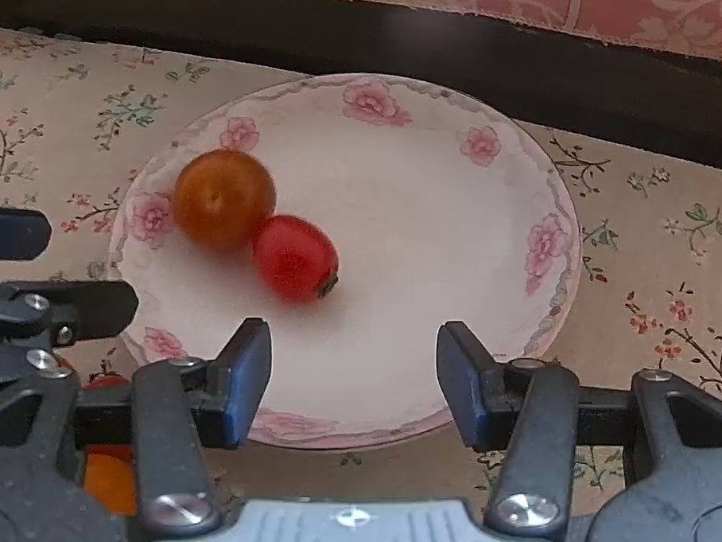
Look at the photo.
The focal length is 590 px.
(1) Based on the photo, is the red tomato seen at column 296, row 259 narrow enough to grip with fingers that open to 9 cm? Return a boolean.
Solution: true
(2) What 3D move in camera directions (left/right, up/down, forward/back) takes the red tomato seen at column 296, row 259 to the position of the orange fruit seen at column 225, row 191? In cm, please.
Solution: left: 2.8 cm, up: 2.5 cm, forward: 0.6 cm
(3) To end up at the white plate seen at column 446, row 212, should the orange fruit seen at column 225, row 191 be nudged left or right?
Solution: right
